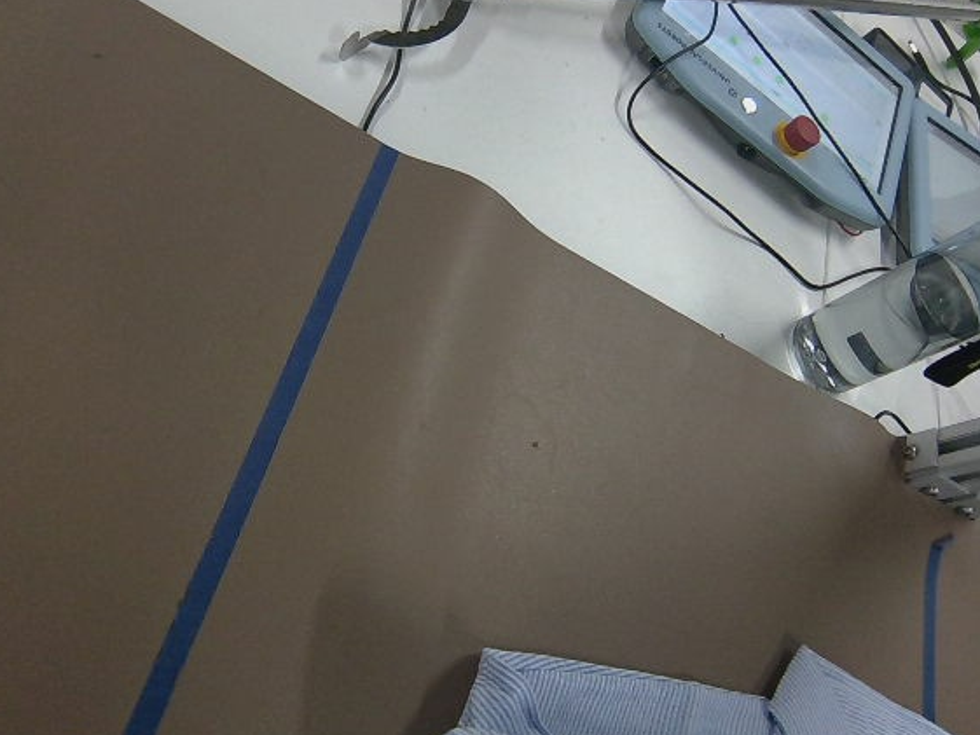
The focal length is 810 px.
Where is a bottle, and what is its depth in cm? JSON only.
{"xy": [949, 294], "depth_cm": 54.5}
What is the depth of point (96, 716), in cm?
27.5
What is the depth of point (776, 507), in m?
0.449
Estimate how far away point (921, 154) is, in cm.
77.5
